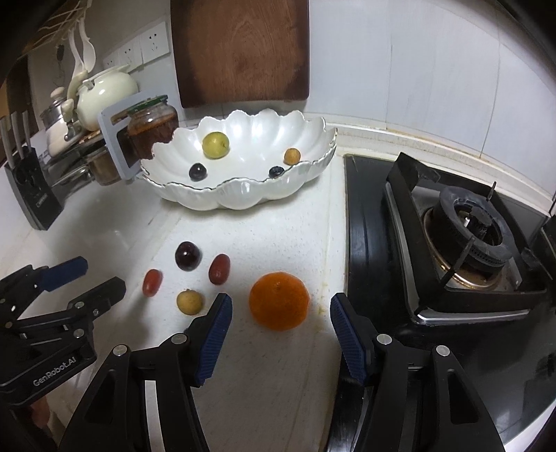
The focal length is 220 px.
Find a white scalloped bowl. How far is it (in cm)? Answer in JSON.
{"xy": [306, 129], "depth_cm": 33.0}
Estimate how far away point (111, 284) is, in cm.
11.4
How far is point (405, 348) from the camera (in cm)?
6.4
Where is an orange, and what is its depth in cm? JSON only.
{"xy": [279, 301], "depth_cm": 14.1}
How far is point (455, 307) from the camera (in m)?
0.12
